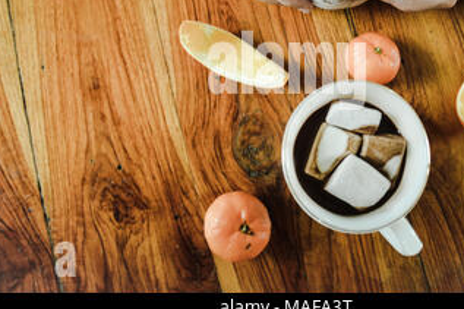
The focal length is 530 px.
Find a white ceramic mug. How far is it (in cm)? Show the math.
Position in the image: (409, 177)
Endpoints: (331, 84), (409, 255)
Size in pixels = sqrt((409 - 331)^2 + (255 - 84)^2) = 188 px
True size ≈ 11.7 cm
Depth = focal length * true size / size in pixels = 530 * 11.7 / 188 = 33.0 cm
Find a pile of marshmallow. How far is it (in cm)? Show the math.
Position in the image: (354, 155)
Endpoints: (340, 101), (369, 207)
Size in pixels = sqrt((369 - 340)^2 + (207 - 101)^2) = 110 px
True size ≈ 6.8 cm
Depth = focal length * true size / size in pixels = 530 * 6.8 / 110 = 32.8 cm
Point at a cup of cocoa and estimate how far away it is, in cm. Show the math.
Position in the image: (357, 161)
Endpoints: (319, 88), (410, 255)
Size in pixels = sqrt((410 - 319)^2 + (255 - 88)^2) = 190 px
True size ≈ 11.9 cm
Depth = focal length * true size / size in pixels = 530 * 11.9 / 190 = 33.2 cm
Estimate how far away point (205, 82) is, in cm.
39.0
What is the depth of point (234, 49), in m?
0.383
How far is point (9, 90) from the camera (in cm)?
38.9
